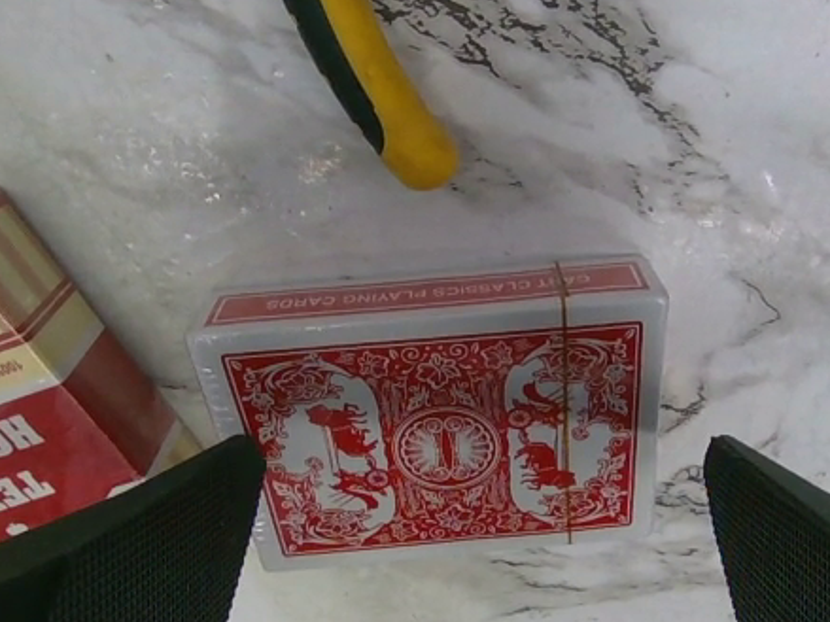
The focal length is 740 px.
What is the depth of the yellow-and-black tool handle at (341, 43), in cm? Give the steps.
Real size ≈ 1.2 cm
Edge pixels: (312, 57), (379, 25)
Size in pixels = √((379 - 312)² + (57 - 25)²) = 74 px
Distance from the camera = focal length · real size / size in pixels = 740 · 1.2 / 74 = 12.0 cm
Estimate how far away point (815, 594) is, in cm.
9.8
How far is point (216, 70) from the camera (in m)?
0.128
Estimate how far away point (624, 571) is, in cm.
20.8
